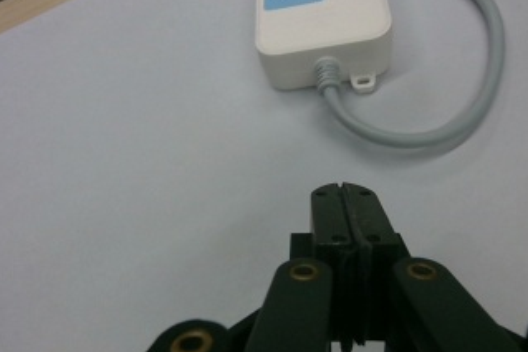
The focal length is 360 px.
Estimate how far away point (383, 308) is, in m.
0.08
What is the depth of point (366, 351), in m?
0.14
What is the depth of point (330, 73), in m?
0.18
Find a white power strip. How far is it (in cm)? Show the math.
Pixel: (316, 23)
Edge pixels: (257, 41), (389, 41)
Apparent size = 389 - 257 = 132 px
Actual size ≈ 6.8 cm
Distance from the camera = focal length * actual size / apparent size = 360 * 6.8 / 132 = 18.5 cm
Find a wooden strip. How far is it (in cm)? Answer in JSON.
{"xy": [10, 12], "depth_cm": 29.7}
